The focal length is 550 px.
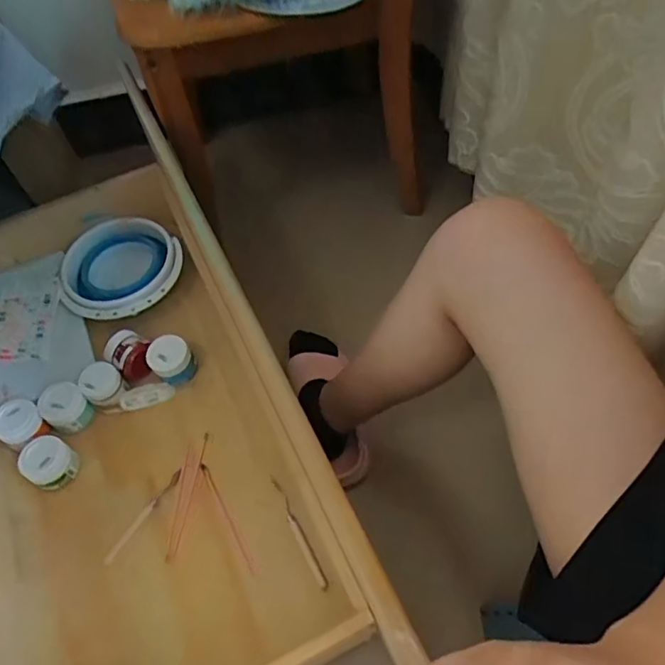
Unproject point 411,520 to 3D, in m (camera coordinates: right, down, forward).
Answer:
(0.113, 0.267, 0.777)

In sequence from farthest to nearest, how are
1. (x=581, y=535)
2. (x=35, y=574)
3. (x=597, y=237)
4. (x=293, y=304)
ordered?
(x=293, y=304), (x=35, y=574), (x=597, y=237), (x=581, y=535)

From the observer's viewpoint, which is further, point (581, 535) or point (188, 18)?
point (188, 18)

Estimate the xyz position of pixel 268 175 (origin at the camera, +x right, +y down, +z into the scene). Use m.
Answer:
(-0.152, -0.375, 1.303)

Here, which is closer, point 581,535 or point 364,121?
point 581,535

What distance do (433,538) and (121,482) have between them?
0.450 m

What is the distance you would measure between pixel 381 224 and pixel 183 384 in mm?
615

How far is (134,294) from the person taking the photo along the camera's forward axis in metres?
0.850

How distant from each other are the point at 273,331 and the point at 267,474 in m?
0.739

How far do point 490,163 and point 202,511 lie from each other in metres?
0.602

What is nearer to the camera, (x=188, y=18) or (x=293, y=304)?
(x=188, y=18)

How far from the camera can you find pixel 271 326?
4.742 feet

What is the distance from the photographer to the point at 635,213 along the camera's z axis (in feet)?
1.604

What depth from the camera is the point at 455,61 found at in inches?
31.42

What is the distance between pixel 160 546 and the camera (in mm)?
716

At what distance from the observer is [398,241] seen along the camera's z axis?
128.5 centimetres

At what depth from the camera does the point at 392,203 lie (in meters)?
1.266

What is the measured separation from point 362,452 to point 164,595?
1.018ft

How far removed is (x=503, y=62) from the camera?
0.670 m

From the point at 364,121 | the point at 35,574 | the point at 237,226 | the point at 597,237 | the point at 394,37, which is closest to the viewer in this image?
the point at 597,237

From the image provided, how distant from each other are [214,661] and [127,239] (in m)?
0.634

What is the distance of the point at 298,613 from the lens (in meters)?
0.668

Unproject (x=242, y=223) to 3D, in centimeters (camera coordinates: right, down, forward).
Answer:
(-20.5, -24.9, 124.9)
